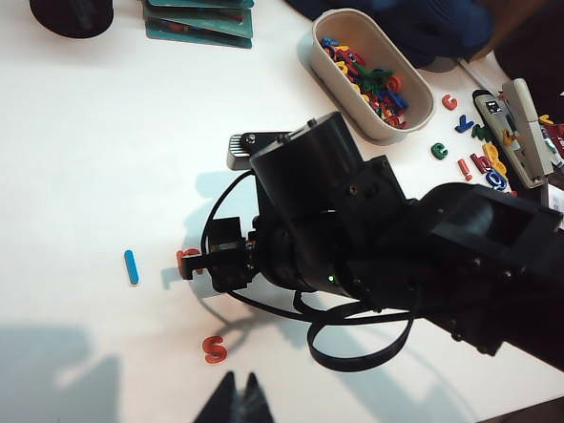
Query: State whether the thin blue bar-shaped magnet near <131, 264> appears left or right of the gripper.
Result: Left.
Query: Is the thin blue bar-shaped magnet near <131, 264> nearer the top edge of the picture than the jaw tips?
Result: Yes.
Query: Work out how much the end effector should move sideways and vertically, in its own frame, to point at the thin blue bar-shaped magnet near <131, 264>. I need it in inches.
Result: Left by 5.2 inches / down by 6.0 inches.
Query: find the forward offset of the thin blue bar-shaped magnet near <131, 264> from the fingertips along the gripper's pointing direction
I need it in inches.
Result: 10.2 inches.
